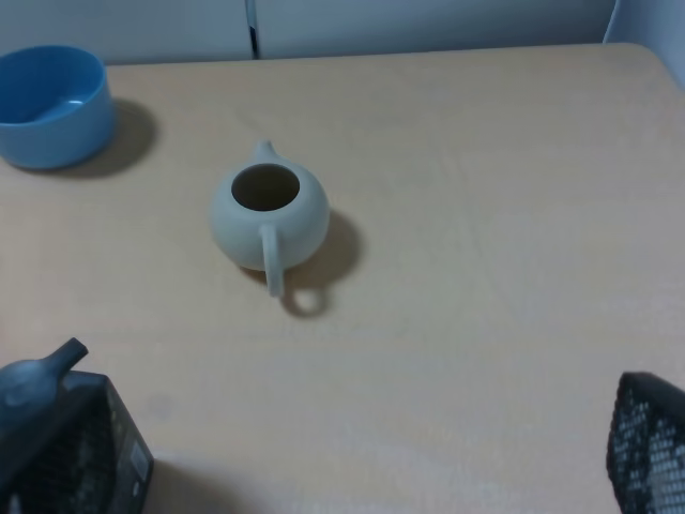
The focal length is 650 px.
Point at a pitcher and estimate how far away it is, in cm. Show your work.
Location: (270, 213)
Edge pixels: (232, 261), (309, 172)
Size in pixels = √((309 − 232)² + (261 − 172)²) = 118 px
Real size ≈ 8.3 cm
Distance = focal length × real size / size in pixels = 650 × 8.3 / 118 = 45.7 cm
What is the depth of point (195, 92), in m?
0.621
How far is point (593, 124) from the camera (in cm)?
58.9
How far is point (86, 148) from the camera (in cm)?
55.2
